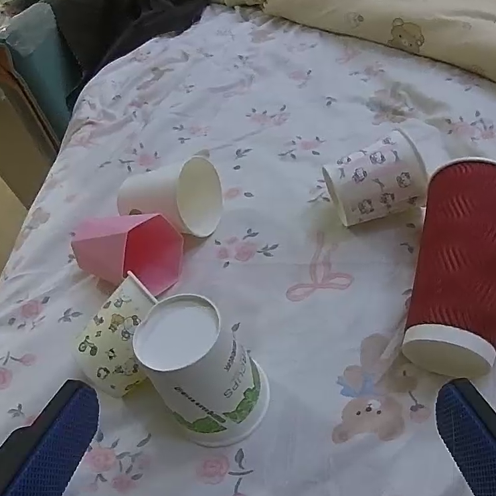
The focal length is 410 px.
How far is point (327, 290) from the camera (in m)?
0.308
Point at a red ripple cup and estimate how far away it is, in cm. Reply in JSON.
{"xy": [482, 209], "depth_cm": 23.7}
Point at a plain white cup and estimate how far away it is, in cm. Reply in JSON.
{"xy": [184, 190], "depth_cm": 34.0}
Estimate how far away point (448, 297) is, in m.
0.224
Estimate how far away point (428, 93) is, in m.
0.421
